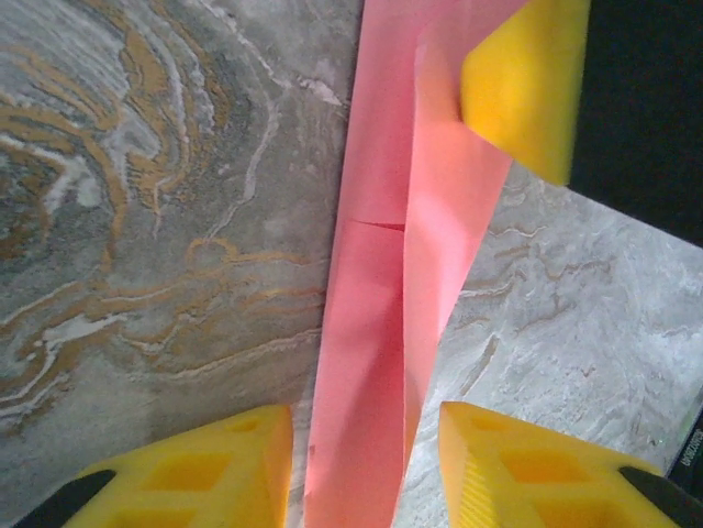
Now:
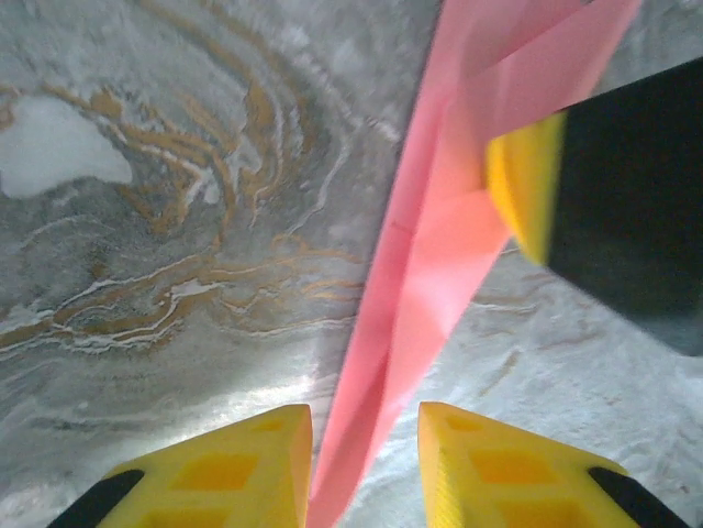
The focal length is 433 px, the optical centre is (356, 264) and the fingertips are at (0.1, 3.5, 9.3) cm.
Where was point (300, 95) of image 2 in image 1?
[202, 48]
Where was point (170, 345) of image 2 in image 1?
[55, 413]
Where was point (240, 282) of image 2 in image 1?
[149, 309]
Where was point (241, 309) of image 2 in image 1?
[156, 346]
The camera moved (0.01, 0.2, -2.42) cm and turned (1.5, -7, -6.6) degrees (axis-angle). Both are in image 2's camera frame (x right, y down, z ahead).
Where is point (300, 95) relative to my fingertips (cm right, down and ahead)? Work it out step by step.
In image 1: (202, 48)
Lens distortion: small
Without the rotation = (202, 48) rotated by (-1.5, 7, 6.6) degrees = (285, 56)
Shift in y = 56 - 95 = -39 px
Pixels from centre = 56 - 264 = -208 px
Depth = (focal length * move down - pixels from centre * move ahead) / shift = (433 * 0.2 - (-208) * (-2.42)) / (-39) = (86.6 - 503.36) / (-39) = -416.76 / (-39) = 10.7 cm
Right of the camera = (x - centre x) * depth / focal length = (300 - 356) * 10.7 / 433 = -1.4 cm
Down from the camera = (y - centre y) * depth / focal length = (95 - 264) * 10.7 / 433 = -4.2 cm
From the fingertips = (right, down, depth) - fingertips = (-1.4, -4.2, 10.7) - (0.1, 3.5, 9.3) = (-1.5, -7.7, 1.4) cm
Between the fingers? no
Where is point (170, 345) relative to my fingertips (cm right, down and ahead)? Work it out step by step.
In image 1: (55, 413)
Lens distortion: small
Without the rotation = (55, 413) rotated by (-1.5, 7, 6.6) degrees = (111, 384)
Shift in x = 111 - 170 = -59 px
Pixels from centre = 111 - 356 = -245 px
Depth = (focal length * move right - pixels from centre * move ahead) / shift = (433 * 0.01 - (-245) * (-2.42)) / (-59) = (4.33 - 592.9) / (-59) = -588.57 / (-59) = 10.0 cm
Right of the camera = (x - centre x) * depth / focal length = (170 - 356) * 10.0 / 433 = -4.3 cm
Down from the camera = (y - centre y) * depth / focal length = (345 - 264) * 10.0 / 433 = 1.9 cm
From the fingertips = (right, down, depth) - fingertips = (-4.3, 1.9, 10.0) - (0.1, 3.5, 9.3) = (-4.4, -1.6, 0.7) cm
Between the fingers? maybe
